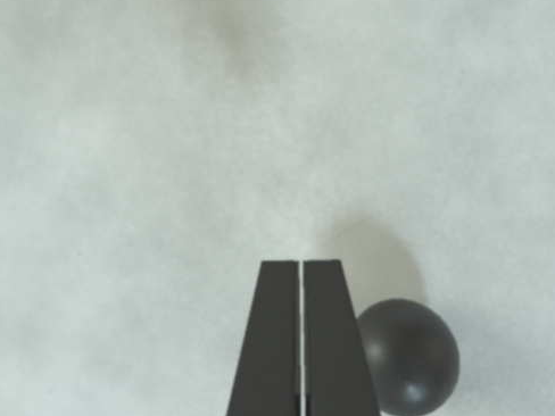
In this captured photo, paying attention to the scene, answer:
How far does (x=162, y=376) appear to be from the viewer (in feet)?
0.60

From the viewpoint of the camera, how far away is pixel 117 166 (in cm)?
18.0

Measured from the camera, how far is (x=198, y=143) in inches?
6.75

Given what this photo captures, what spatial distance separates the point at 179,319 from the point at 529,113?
167 millimetres

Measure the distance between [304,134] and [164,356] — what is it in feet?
0.38

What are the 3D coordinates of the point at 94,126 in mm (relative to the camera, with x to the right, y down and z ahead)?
(-81, -37, 180)

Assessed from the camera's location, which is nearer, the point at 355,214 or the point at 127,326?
the point at 355,214

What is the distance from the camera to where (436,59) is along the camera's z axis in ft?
0.49

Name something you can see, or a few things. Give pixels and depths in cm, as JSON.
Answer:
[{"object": "ball", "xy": [408, 357], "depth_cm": 12.2}]

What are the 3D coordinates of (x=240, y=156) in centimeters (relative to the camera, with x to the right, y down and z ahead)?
(-1.6, -2.2, 16.8)

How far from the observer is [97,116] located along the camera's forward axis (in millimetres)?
180

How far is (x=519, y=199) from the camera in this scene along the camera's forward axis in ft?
0.48

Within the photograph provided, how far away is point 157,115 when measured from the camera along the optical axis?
6.85 inches

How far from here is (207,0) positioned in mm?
166

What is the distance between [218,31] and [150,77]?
0.04m

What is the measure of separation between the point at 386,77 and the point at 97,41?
0.415 feet
